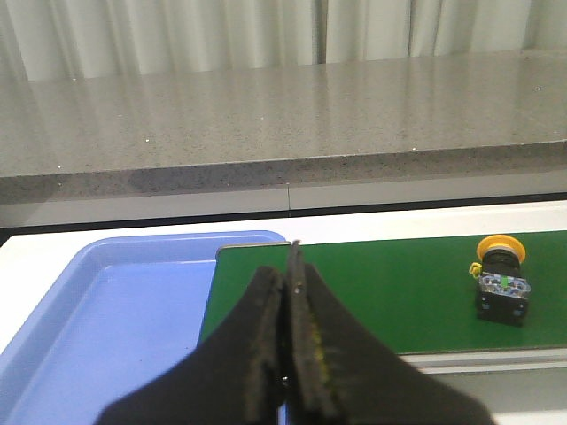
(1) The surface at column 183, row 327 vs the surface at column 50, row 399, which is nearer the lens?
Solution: the surface at column 50, row 399
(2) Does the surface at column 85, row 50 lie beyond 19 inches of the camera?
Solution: yep
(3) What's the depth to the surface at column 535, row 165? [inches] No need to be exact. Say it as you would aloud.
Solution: twenty-four inches
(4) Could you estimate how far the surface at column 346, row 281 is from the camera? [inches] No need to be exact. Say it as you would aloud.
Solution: sixteen inches
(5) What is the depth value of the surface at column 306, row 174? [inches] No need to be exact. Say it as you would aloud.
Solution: twenty-four inches
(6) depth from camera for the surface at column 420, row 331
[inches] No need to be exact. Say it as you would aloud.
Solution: fourteen inches
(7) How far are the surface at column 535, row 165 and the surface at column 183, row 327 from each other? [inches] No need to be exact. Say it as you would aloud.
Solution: twenty inches
